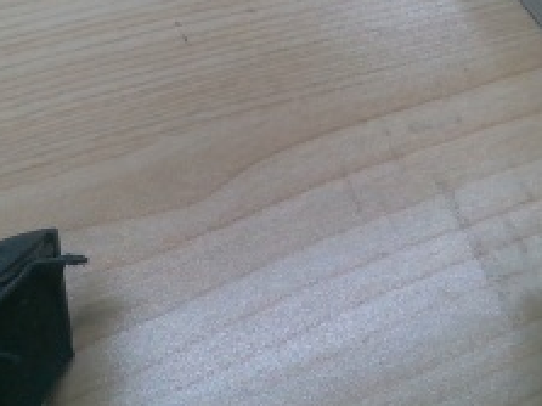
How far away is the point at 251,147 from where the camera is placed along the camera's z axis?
4.64 inches

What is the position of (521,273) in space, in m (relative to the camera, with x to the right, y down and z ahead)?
(0.049, 0.014, 0.104)

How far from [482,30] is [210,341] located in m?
0.101

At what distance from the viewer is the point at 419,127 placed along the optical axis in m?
0.120

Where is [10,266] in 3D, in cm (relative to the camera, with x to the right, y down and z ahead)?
(-3.7, 0.9, 7.3)

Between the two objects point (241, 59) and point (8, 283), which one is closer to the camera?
point (8, 283)

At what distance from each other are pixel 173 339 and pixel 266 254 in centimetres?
2.4

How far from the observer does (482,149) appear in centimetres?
11.8

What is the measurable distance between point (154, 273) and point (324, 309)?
0.034 m

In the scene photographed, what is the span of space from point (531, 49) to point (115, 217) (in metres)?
0.107

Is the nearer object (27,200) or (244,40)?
(27,200)

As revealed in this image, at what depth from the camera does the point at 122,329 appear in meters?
0.099

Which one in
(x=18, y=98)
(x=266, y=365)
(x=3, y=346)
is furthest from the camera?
(x=18, y=98)

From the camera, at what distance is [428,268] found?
0.104 meters

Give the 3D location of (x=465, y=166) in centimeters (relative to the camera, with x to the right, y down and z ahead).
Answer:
(4.2, -0.8, 11.5)

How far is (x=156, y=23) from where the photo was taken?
0.136m

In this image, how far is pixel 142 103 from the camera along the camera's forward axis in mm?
124

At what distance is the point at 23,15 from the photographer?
137mm

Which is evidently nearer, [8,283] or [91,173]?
[8,283]

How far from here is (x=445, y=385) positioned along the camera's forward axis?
9.4 cm

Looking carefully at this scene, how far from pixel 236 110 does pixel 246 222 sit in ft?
0.094

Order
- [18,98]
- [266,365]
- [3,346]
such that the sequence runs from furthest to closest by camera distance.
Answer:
[18,98] → [266,365] → [3,346]

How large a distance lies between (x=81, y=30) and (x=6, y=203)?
0.050 m
